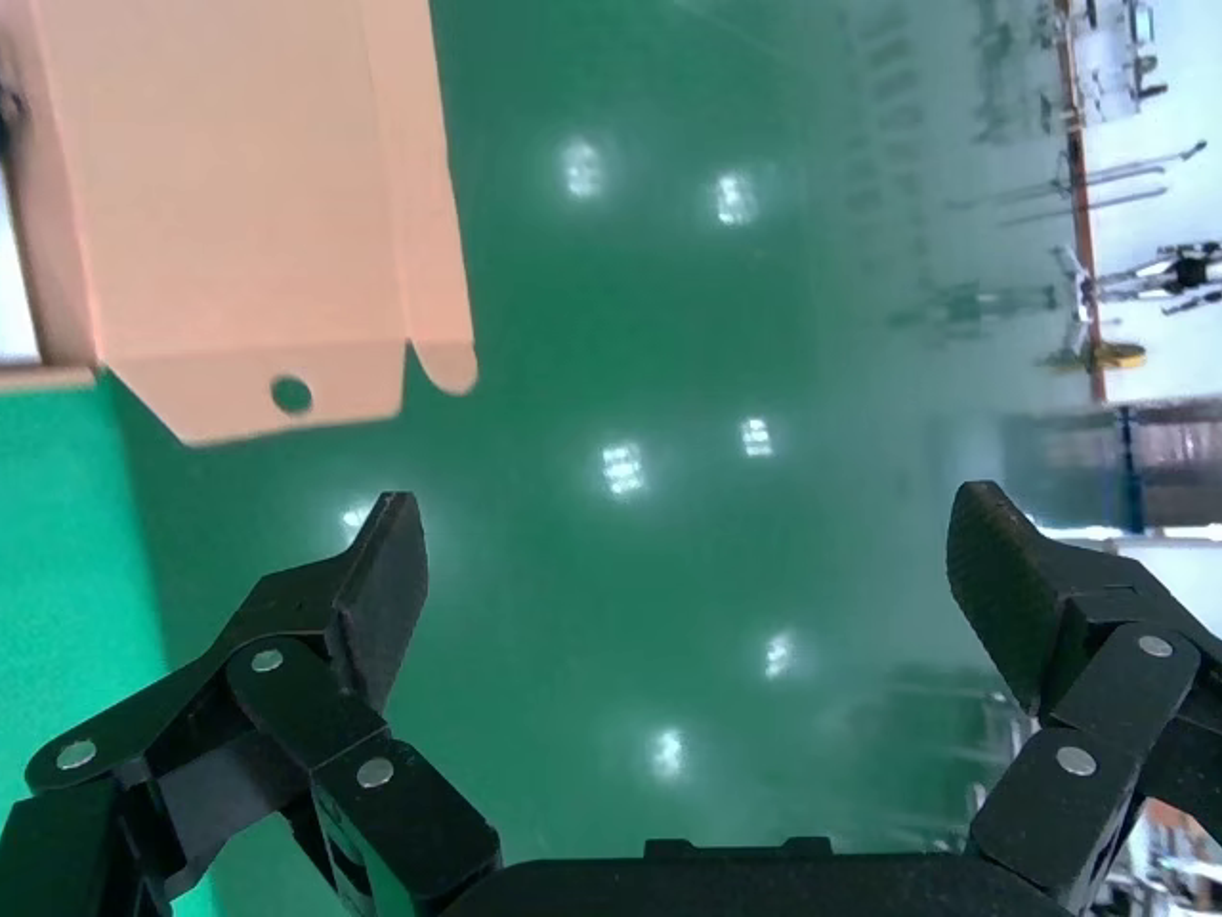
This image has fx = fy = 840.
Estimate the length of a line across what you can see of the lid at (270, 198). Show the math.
True span ≈ 24.9 cm
Opposite edges: (43, 230), (450, 174)
Span in the image = √((450 − 43)² + (230 − 174)²) = 411 px
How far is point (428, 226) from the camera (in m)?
0.557
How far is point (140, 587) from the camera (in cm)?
43.4
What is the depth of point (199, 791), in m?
0.095
